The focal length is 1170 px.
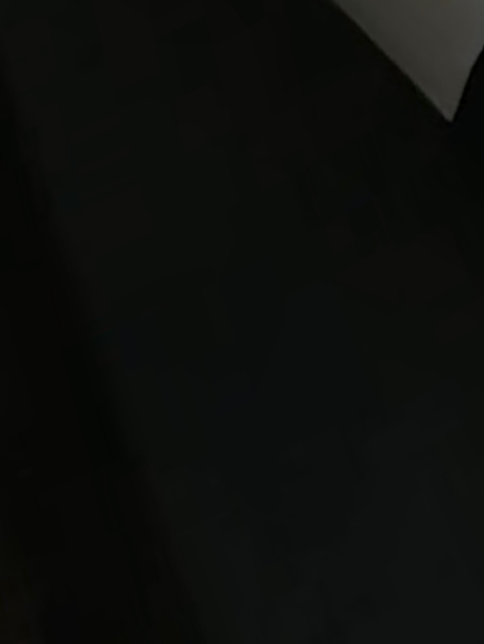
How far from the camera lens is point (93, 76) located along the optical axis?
0.769 meters

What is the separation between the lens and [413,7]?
0.746 meters

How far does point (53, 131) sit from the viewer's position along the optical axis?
811 mm

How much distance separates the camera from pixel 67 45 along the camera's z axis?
731 millimetres
